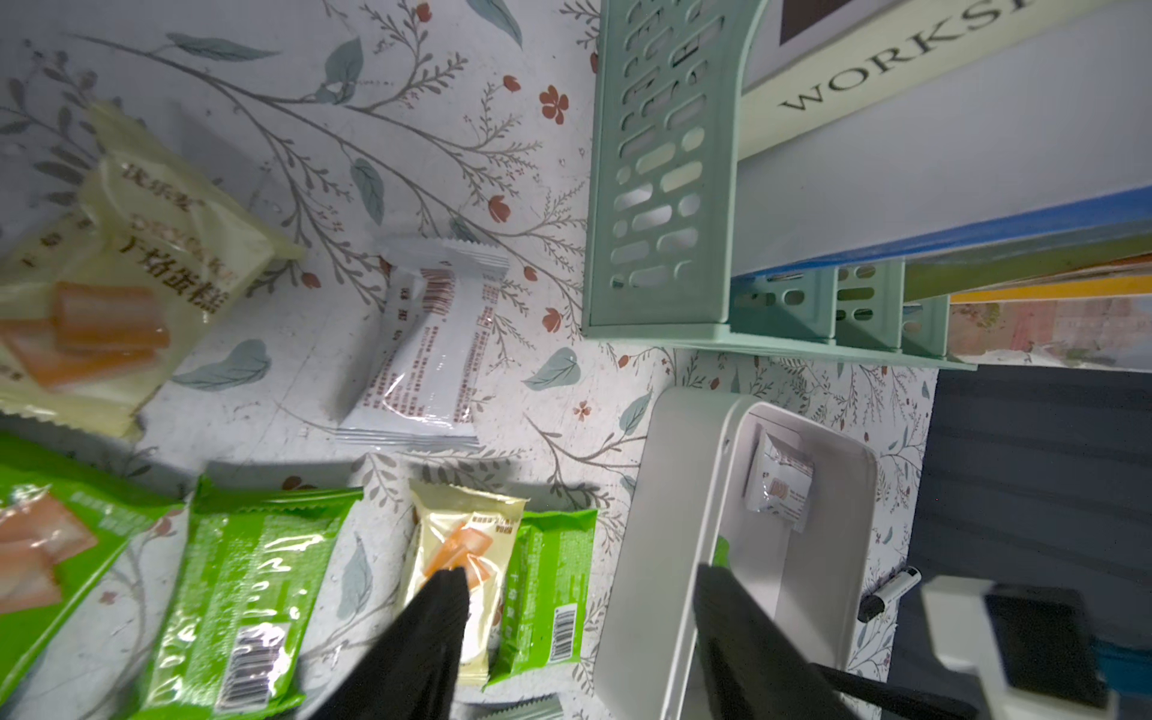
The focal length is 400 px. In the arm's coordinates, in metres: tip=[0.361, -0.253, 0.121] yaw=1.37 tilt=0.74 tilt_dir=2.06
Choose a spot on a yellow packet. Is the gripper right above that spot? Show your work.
Yellow packet: pixel (464, 548)
Going straight down, the gripper lands at: (446, 480)
Gap right in the image ≈ 0.004 m
Gap up in the image ≈ -0.026 m
Image right, in the arm's axes = (cos(yaw), sin(yaw)) = (cos(1.37), sin(1.37)) = (0.199, 0.980)
Image up, in the arm's axes = (-sin(yaw), cos(yaw)) = (-0.980, 0.199)
Move = gap right × image right + gap up × image up = 0.004 × (0.199, 0.980) + (-0.026) × (-0.980, 0.199) = (0.026, -0.001) m
Goal = tip + move = (0.361, -0.253) + (0.026, -0.001) = (0.387, -0.254) m
Length of the move = √(0.026² + (-0.001)²) = 0.026 m
Lined up (within 0.02 m)? 0.026 ≥ 0.02, so no
